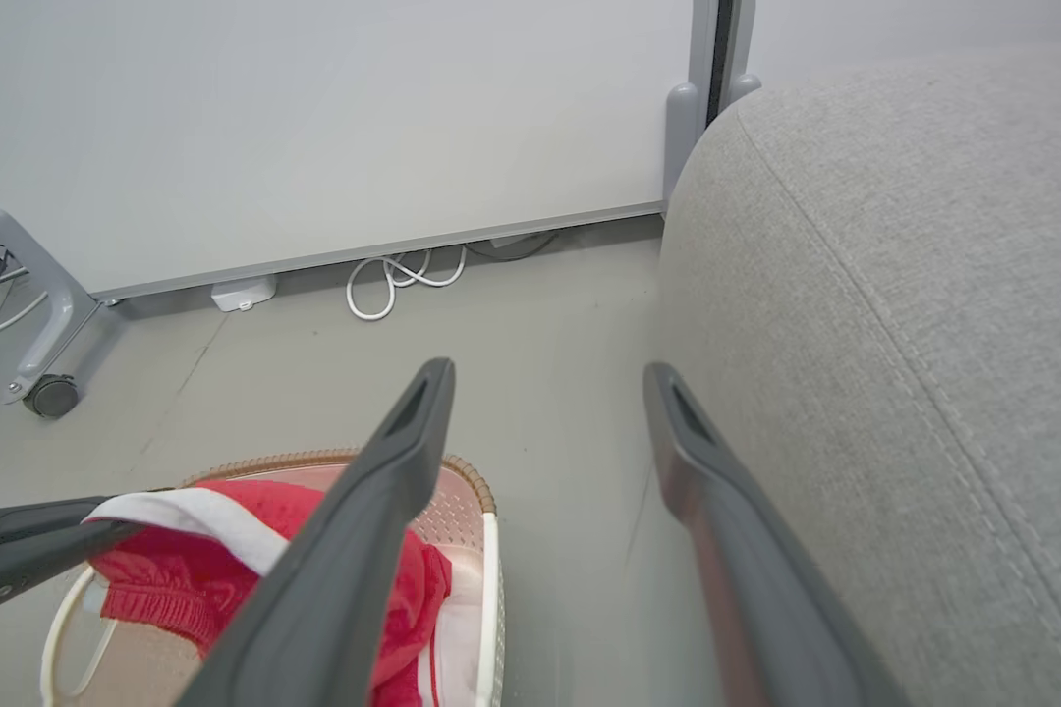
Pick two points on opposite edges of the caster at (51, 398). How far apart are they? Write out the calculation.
Physical size ~ 6.7 cm
Opposite edges: (37, 414), (72, 377)
Apparent size = sqrt((72 - 37)**2 + (414 - 377)**2) = 51 px
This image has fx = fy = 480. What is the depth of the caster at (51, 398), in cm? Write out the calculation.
Distance from the camera = focal length * physical size / apparent size = 480 * 6.7 / 51 = 63.1 cm
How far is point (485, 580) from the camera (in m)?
0.291
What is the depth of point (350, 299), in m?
0.769
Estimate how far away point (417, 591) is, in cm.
37.0
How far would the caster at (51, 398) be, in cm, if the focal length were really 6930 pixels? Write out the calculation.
Distance from the camera = focal length * physical size / apparent size = 6930 * 6.7 / 51 = 910.4 cm
